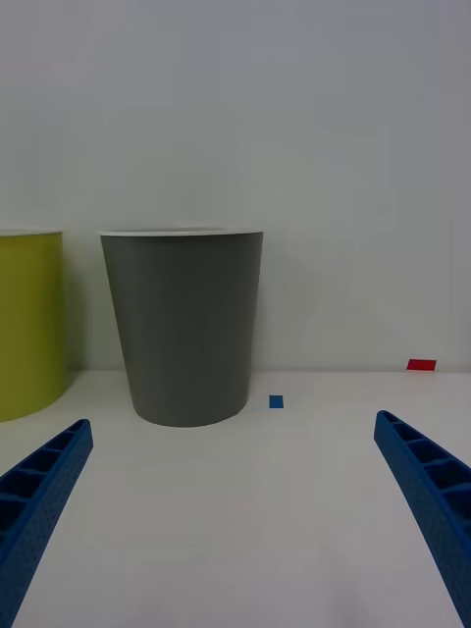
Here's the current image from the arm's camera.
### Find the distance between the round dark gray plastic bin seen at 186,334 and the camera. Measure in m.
roughly 0.42 meters

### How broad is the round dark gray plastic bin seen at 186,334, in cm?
roughly 16 centimeters

